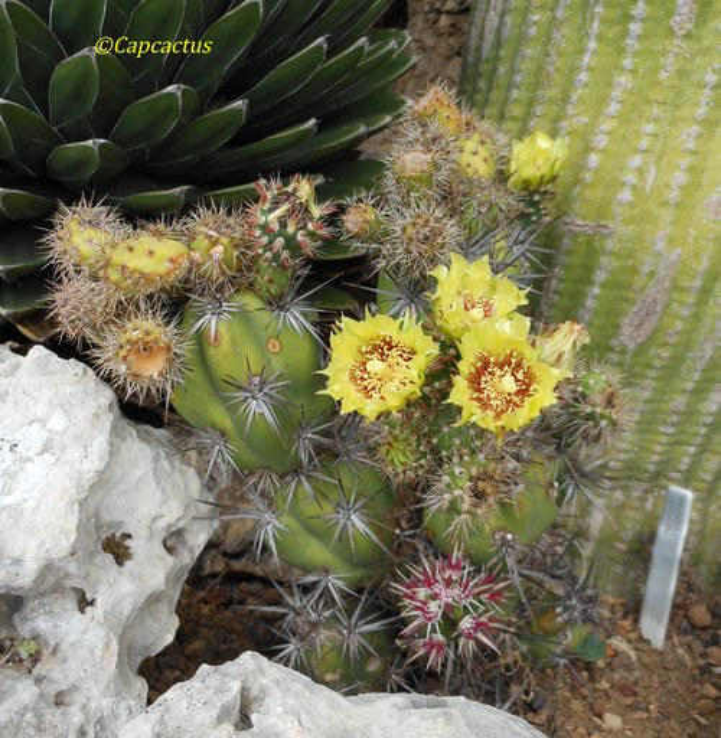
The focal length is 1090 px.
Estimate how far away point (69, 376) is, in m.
0.634
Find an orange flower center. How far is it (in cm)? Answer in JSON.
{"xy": [501, 382], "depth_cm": 53.9}
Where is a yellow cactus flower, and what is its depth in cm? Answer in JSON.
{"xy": [502, 376], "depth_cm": 54.7}
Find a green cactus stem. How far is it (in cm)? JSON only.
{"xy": [250, 379], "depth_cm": 62.0}
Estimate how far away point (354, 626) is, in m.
0.674
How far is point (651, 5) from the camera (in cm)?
69.0
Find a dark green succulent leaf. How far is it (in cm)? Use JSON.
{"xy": [255, 153], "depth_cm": 69.5}
